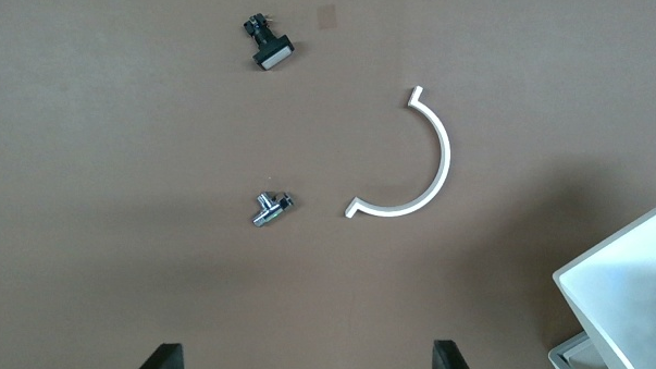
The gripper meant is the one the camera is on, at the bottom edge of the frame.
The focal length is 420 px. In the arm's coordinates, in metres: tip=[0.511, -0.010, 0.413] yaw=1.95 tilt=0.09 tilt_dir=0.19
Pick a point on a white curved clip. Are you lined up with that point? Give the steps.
White curved clip: at (357, 204)
Going straight down, the gripper lands at: (334, 184)
Gap right in the picture ~ 0.030 m
Gap up in the picture ~ -0.025 m
Picture right, in the arm's axes = (cos(yaw), sin(yaw)) = (cos(1.95), sin(1.95)) = (-0.370, 0.929)
Picture up, in the arm's axes = (-sin(yaw), cos(yaw)) = (-0.929, -0.370)
Move = gap right * picture right + gap up * picture up = 0.030 * (-0.370, 0.929) + (-0.025) * (-0.929, -0.370) = (0.012, 0.037) m
New position = tip + move = (0.511, -0.010) + (0.012, 0.037) = (0.523, 0.027) m
Distance to move = sqrt(0.012**2 + 0.037**2) = 0.039 m
Lined up (within 0.02 m)? 0.039 >= 0.02, so no
